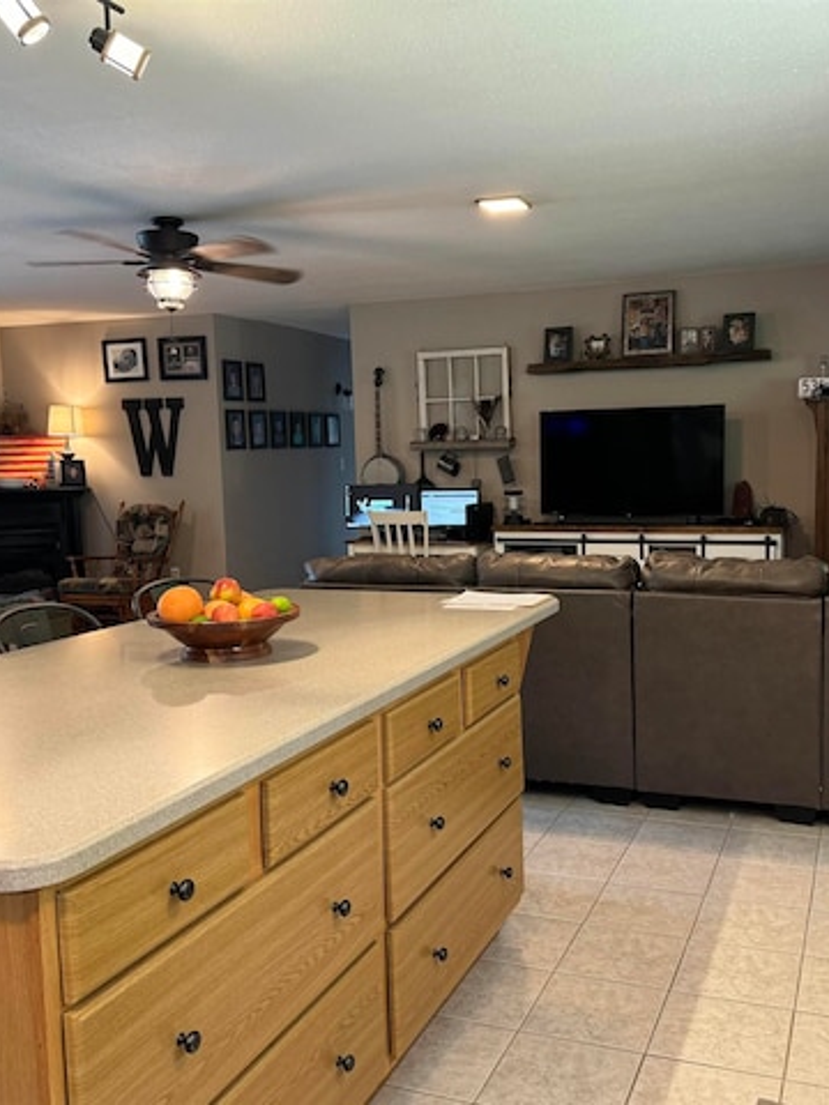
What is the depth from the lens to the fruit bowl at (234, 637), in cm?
217.4
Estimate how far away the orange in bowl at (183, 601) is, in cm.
214.8
